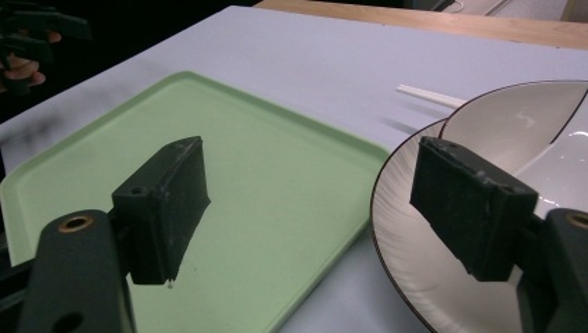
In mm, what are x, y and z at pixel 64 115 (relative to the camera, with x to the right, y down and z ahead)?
(-361, -79, 472)

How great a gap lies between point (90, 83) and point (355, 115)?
0.505 meters

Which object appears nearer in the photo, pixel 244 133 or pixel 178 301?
pixel 178 301

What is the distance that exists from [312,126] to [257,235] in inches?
4.70

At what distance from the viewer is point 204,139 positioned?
1.063 feet

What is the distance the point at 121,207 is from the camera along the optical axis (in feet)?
0.230

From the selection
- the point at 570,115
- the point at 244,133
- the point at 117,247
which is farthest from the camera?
the point at 244,133

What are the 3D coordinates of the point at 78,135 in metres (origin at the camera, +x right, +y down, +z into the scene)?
(-0.280, -0.040, 0.390)

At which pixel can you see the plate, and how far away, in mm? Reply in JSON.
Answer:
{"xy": [404, 236], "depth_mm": 182}

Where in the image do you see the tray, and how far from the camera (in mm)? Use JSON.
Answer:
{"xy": [265, 172], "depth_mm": 263}

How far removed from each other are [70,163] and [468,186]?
0.423 meters

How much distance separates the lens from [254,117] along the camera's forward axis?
0.329 m

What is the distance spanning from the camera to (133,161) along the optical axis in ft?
1.078

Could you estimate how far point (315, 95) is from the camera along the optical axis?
33.6 centimetres

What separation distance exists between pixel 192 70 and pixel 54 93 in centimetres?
32.4

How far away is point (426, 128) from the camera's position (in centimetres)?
21.5

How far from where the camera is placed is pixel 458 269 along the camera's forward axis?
16.5cm

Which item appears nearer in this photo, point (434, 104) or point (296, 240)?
point (296, 240)

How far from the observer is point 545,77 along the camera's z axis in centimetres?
27.0
